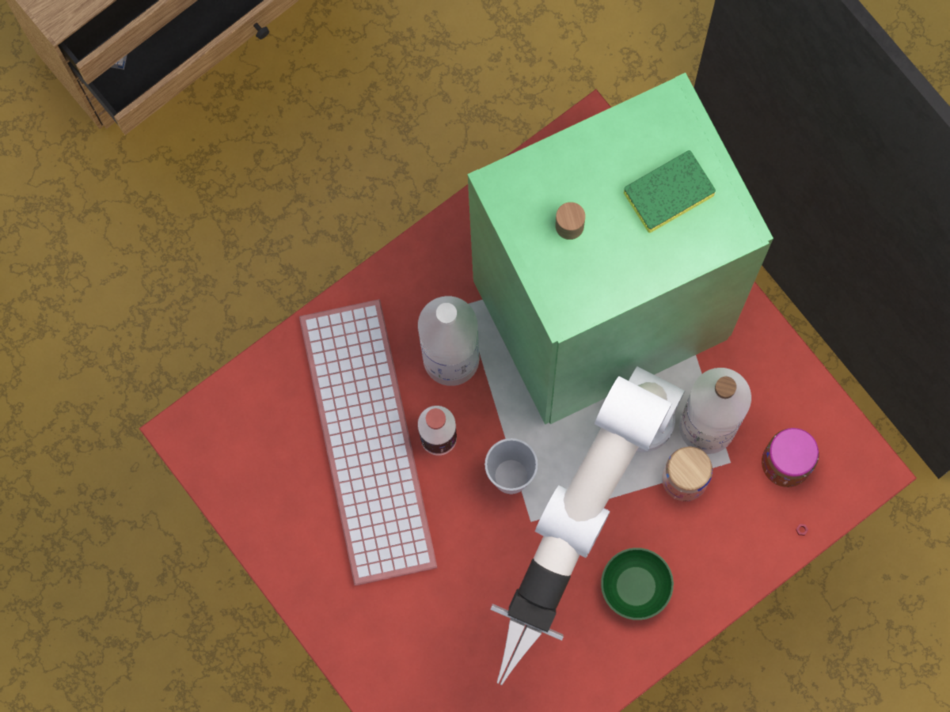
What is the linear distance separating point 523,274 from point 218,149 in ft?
5.79

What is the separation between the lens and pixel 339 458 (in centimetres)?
359.7

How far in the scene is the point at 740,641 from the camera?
4477mm

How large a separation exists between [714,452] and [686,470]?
0.380 ft

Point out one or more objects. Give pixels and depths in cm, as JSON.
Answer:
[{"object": "bottle", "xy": [449, 340], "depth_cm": 338.2}, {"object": "cylinder", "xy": [570, 221], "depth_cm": 303.0}]

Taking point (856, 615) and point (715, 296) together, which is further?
point (856, 615)

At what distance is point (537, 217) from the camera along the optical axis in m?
3.08

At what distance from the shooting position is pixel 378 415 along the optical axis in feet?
11.83

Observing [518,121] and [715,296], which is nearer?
[715,296]

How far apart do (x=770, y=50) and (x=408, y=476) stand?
90.3 cm

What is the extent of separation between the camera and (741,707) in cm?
445.1

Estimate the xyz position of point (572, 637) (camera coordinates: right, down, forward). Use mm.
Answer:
(150, 431, 3547)

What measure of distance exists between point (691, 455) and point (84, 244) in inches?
65.14

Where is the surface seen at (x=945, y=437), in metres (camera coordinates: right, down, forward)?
(0.875, 0.152, 4.310)

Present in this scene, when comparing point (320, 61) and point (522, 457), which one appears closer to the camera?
point (522, 457)

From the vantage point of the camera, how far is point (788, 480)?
3528 mm

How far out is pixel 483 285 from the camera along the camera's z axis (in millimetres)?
3557

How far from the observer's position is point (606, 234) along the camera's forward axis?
3.08m
